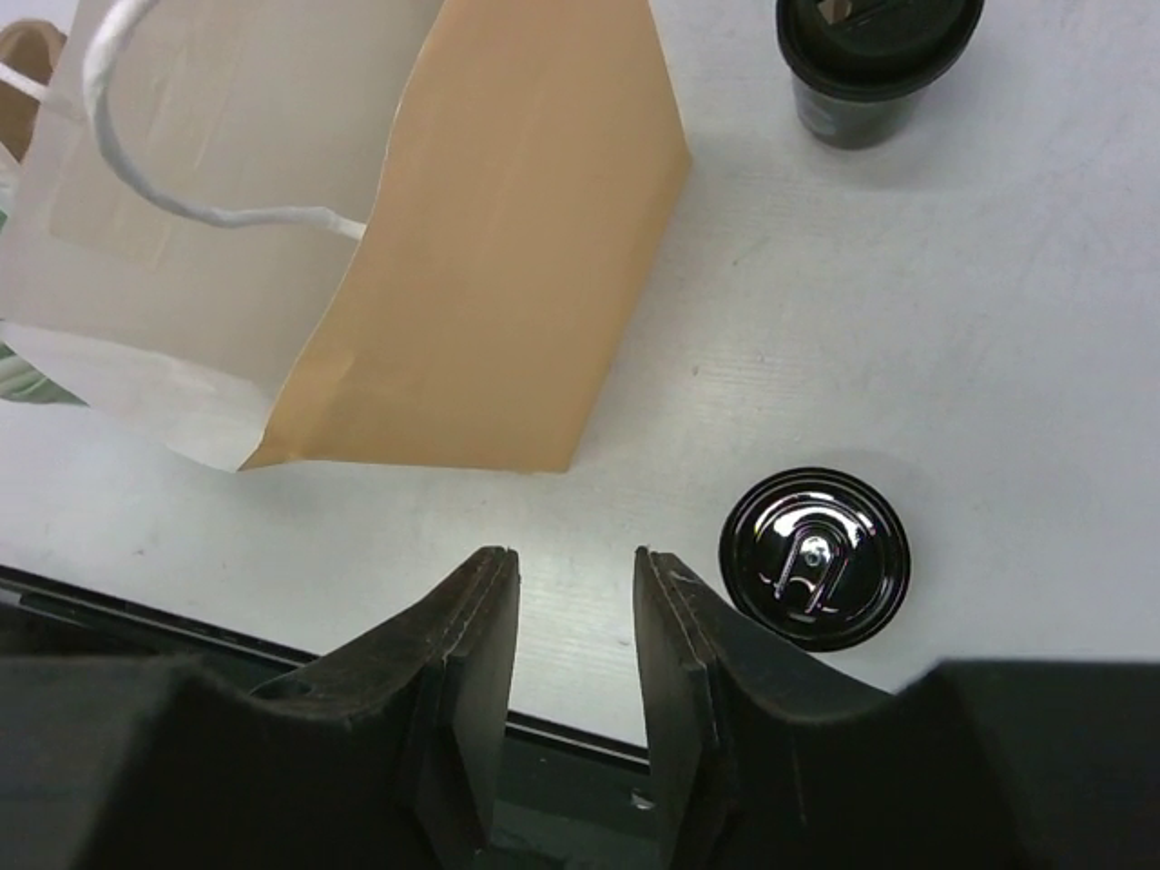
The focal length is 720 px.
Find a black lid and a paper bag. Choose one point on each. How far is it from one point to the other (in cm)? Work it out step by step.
Black lid: at (816, 553), depth ≈ 35.3 cm
Paper bag: at (448, 339), depth ≈ 24.1 cm
Gap in the image plane ≈ 18.6 cm
Depth gap = 35.3 - 24.1 = 11.2 cm
Distance = sqrt(gap in the image plane^2 + depth gap^2) = sqrt(18.6^2 + 11.2^2) = 21.7 cm
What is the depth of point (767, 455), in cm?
40.8
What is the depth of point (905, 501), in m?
0.387
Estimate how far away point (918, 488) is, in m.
0.386
